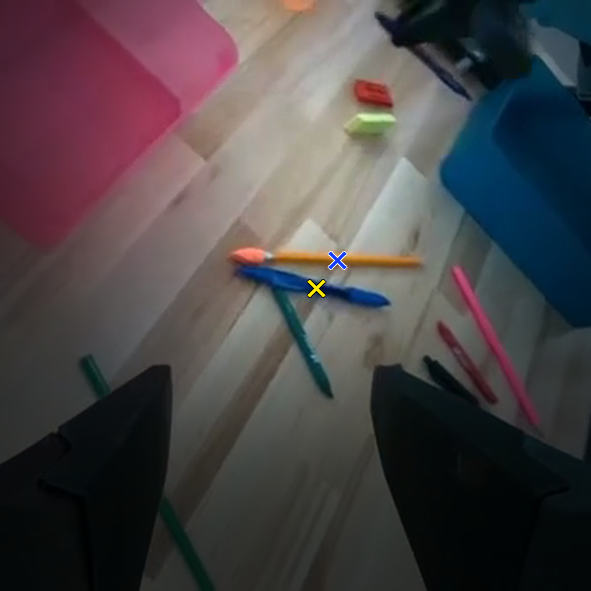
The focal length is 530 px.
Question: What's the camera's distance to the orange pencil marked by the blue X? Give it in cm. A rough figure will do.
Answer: 43 cm

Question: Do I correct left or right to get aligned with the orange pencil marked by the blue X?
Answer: right

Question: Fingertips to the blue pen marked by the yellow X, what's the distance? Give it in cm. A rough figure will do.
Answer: 31 cm

